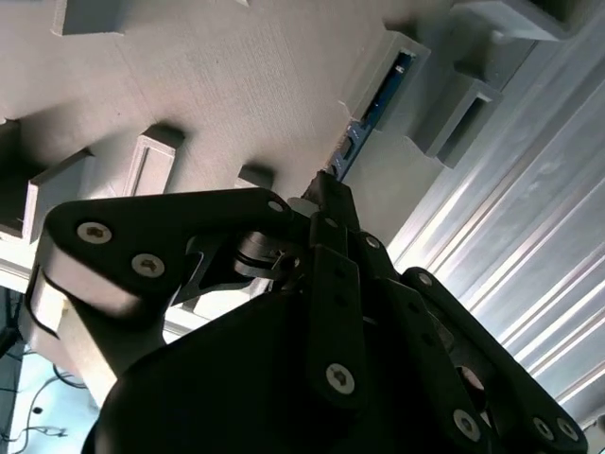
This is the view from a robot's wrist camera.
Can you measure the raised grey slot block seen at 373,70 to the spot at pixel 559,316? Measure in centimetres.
Straight line: 20.3 centimetres.
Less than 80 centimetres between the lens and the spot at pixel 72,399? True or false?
false
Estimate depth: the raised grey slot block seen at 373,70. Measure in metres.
0.144 metres.
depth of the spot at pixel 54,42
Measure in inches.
It's roughly 6.3 inches from the lens.
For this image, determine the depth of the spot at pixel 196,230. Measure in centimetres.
About 9.3 centimetres.
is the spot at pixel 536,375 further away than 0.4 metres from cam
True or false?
false
